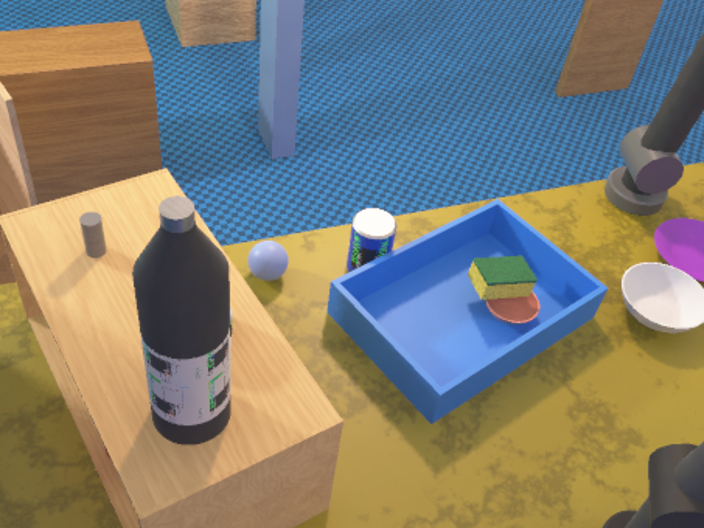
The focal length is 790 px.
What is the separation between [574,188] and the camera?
160.2cm

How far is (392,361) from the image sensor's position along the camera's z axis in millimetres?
1193

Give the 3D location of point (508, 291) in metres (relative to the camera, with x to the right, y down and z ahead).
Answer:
(0.259, 0.045, 1.305)

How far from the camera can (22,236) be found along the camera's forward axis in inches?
41.86

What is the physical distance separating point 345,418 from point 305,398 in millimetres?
251

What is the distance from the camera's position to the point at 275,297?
1317 millimetres

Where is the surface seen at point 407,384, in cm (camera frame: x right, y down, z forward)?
(8.4, 18.0, 118.3)

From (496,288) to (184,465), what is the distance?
2.058ft

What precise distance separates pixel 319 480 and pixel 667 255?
2.767 ft

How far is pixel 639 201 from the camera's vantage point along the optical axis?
5.050 ft

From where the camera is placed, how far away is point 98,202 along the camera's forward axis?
3.687ft

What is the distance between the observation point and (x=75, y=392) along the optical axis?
1145 mm

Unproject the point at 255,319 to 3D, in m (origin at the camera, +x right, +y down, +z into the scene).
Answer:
(-0.122, 0.070, 1.005)

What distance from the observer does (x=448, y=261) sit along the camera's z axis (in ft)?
4.637

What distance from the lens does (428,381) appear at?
1.136m

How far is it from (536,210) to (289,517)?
811 millimetres
